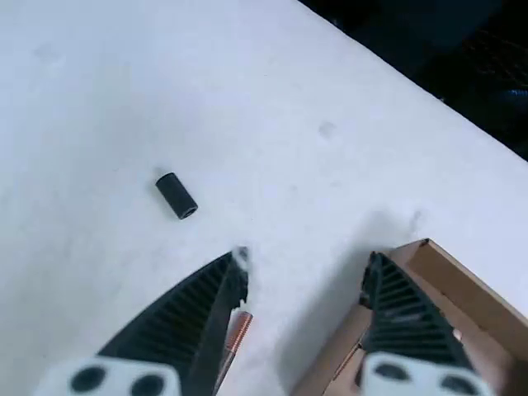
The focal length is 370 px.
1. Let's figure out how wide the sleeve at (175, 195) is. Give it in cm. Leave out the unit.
1.6
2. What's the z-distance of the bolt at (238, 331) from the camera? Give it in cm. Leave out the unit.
26.0
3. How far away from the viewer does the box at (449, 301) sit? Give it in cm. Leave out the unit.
28.1
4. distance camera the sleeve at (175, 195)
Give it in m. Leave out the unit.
0.271
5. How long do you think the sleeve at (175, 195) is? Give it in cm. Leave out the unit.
3.5
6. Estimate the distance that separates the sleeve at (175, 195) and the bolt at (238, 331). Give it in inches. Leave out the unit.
4.2
